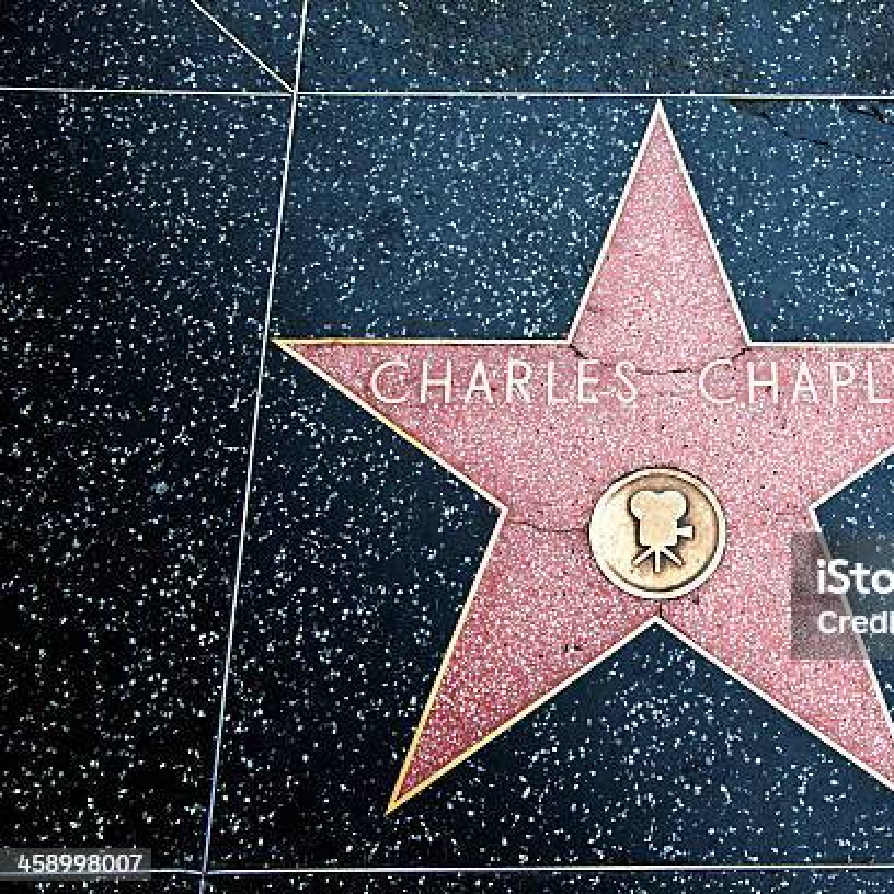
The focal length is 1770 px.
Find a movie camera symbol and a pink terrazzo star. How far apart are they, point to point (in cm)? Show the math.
Movie camera symbol: at (660, 526), depth ≈ 198.9 cm
Pink terrazzo star: at (629, 421), depth ≈ 203.1 cm
Offset in the image plane ≈ 12.4 cm
Depth offset = 203.1 - 198.9 = 4.2 cm
Straight-line distance = √(offset in the image plane² + depth offset²) = √(12.4² + 4.2²) = 13.1 cm
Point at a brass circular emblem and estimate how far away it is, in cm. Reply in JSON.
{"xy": [658, 533], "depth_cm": 198.7}
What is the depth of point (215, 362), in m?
2.06
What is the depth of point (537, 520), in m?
1.99
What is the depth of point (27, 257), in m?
2.10
